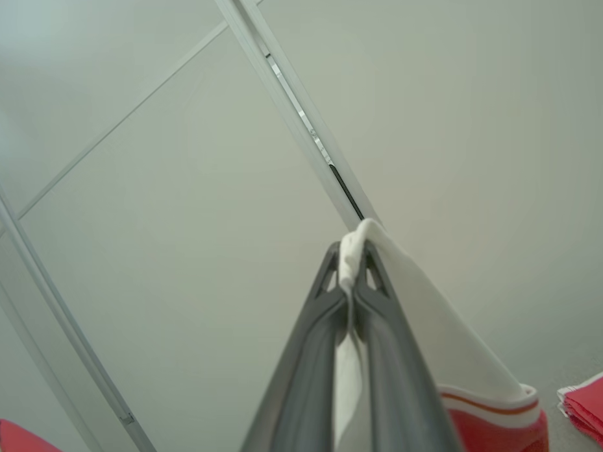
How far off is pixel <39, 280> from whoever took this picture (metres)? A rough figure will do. Somewhere near 1.10 m.
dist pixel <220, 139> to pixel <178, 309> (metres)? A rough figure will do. Somewhere around 0.51 m.
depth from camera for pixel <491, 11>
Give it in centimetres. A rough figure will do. 60 cm, roughly.
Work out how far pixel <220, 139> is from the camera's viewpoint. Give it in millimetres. 854 mm or so.
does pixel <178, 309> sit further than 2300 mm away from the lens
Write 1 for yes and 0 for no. 0
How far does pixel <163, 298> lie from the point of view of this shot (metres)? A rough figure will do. Somewhere near 1.00 m.
